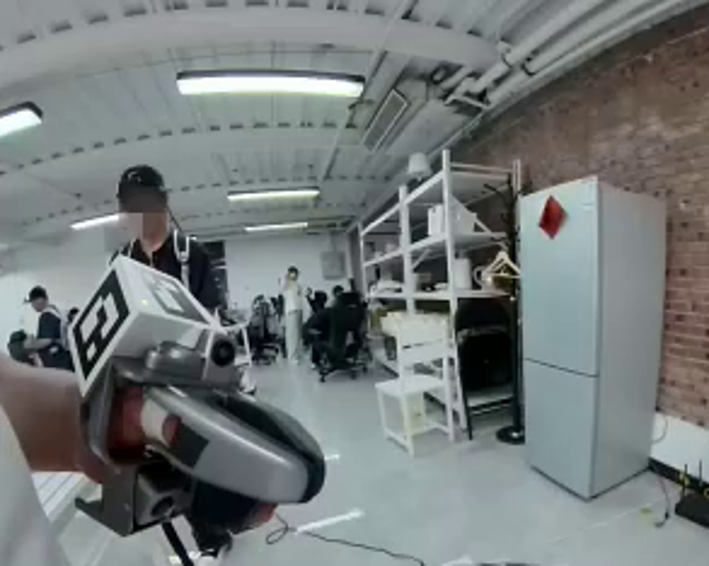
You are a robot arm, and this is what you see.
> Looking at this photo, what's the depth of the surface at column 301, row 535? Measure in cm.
156
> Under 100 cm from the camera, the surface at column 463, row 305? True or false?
False
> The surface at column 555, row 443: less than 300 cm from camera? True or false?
True
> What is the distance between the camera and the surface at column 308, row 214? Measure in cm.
586
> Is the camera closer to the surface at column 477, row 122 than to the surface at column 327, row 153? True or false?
True
